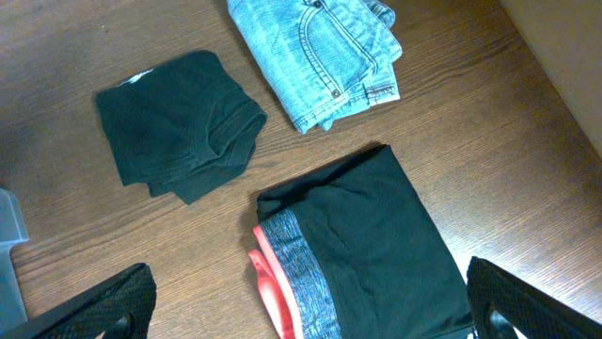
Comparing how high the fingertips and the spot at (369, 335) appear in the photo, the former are higher.
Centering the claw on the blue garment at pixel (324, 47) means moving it 29 millimeters right and 52 millimeters up.
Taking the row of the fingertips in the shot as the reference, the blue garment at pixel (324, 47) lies above it.
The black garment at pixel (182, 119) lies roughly 289 millimeters from the fingertips.
